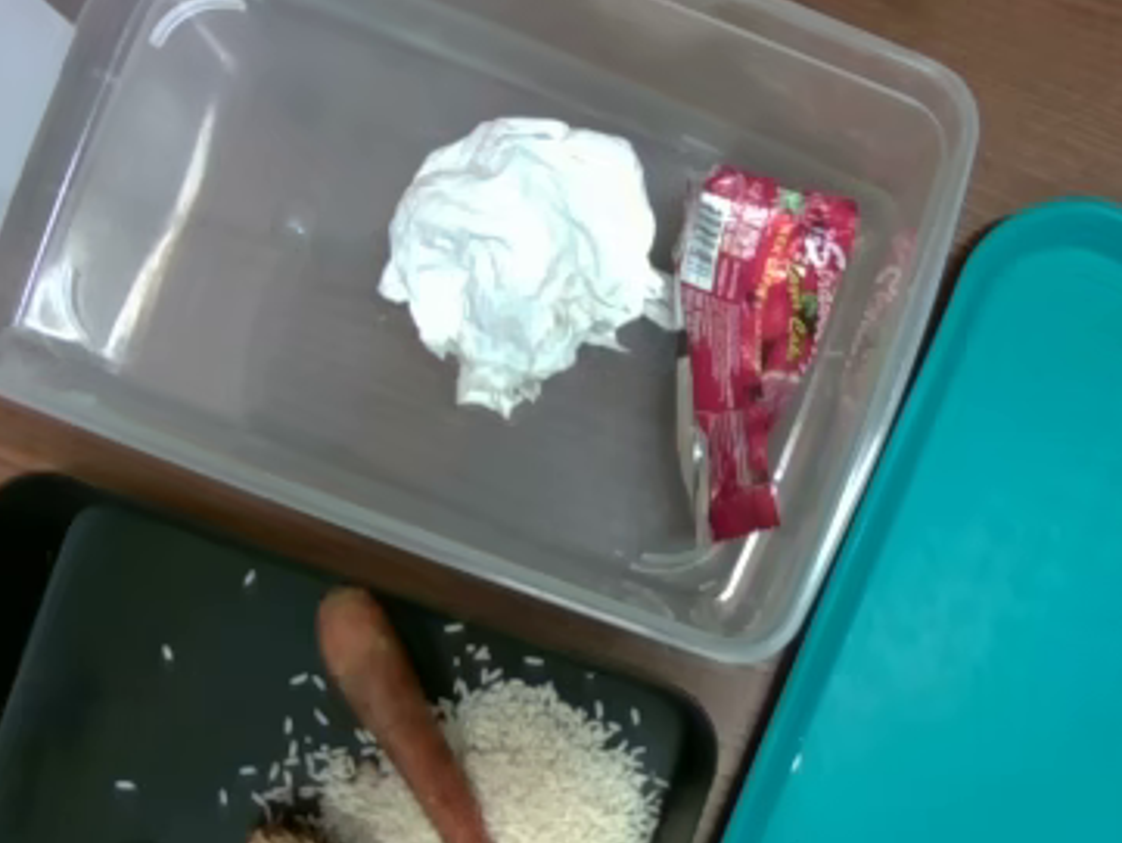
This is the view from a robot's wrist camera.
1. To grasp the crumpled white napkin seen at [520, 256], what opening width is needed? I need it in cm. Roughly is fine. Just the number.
9
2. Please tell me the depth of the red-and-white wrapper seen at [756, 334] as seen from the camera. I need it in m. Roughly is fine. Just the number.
0.37
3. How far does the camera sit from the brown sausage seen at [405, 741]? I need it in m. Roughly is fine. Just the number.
0.36
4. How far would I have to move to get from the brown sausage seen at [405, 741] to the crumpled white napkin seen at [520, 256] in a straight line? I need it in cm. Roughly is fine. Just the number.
17
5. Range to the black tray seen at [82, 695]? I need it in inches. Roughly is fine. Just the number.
15
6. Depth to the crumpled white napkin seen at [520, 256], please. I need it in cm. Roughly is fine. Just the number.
33
